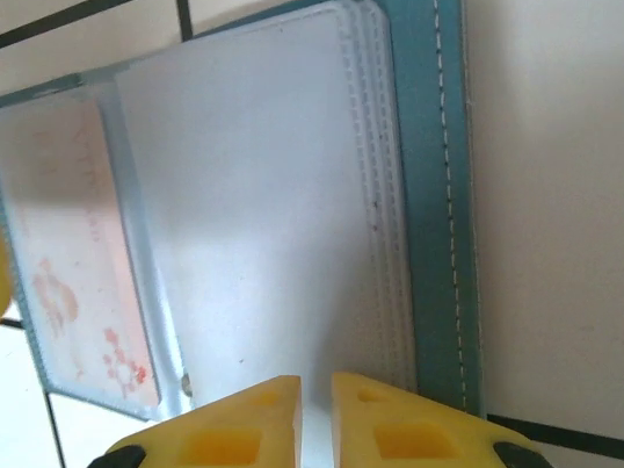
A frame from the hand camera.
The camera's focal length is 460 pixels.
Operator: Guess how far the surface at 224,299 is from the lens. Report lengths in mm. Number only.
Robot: 104
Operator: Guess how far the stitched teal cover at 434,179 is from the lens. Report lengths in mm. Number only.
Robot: 77
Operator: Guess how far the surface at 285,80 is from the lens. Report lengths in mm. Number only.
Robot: 82
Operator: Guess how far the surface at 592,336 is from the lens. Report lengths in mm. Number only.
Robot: 80
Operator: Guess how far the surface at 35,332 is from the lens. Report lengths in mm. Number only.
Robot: 158
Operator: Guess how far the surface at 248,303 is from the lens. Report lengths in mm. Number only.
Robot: 100
